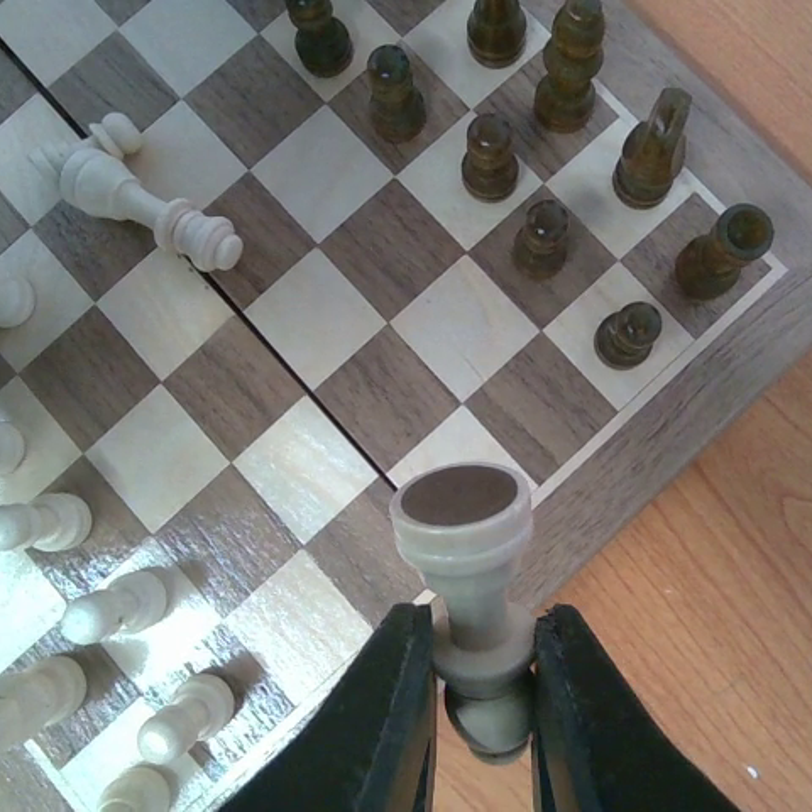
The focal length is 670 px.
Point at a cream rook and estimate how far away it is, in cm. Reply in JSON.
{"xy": [462, 516], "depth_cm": 7.6}
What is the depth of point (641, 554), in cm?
20.2
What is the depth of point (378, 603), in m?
0.178
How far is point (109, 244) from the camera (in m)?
0.189
